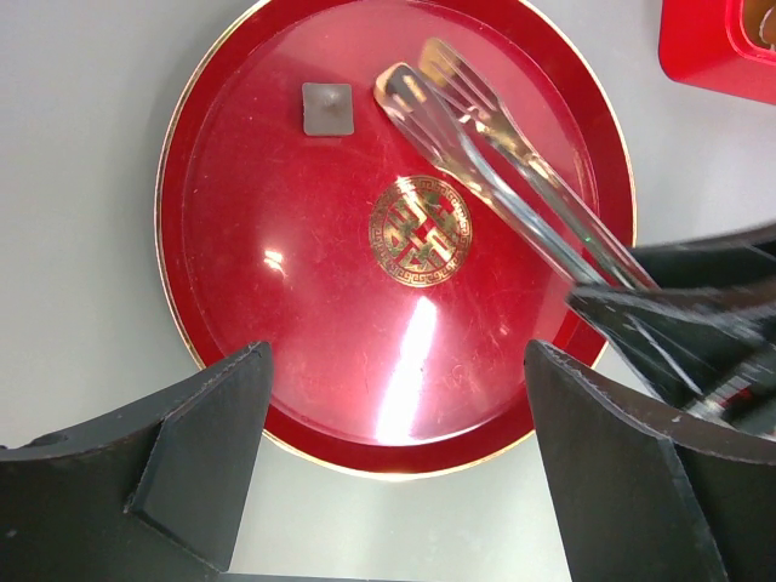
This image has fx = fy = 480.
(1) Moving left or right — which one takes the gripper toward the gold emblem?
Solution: Right
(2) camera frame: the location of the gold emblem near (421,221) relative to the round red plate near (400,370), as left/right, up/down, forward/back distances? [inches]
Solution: 0.5 inches to the right / 3.7 inches up / 0.2 inches back
